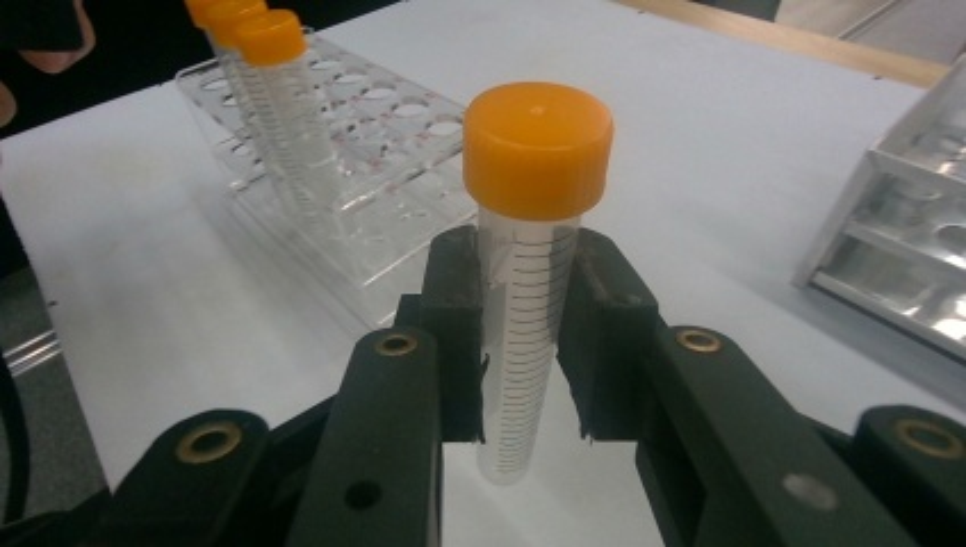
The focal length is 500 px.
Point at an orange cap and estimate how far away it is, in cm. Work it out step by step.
Location: (269, 37)
Edges: (239, 48), (300, 28)
Size in the image = √((300 − 239)² + (48 − 28)²) = 64 px
Real size ≈ 2.0 cm
Depth = focal length × real size ÷ size in the image = 500 × 2.0 ÷ 64 = 15.6 cm
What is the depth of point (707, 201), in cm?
27.0
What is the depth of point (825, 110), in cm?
32.4
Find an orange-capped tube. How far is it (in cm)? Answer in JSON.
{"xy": [538, 128], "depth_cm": 6.0}
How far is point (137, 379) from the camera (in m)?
0.21
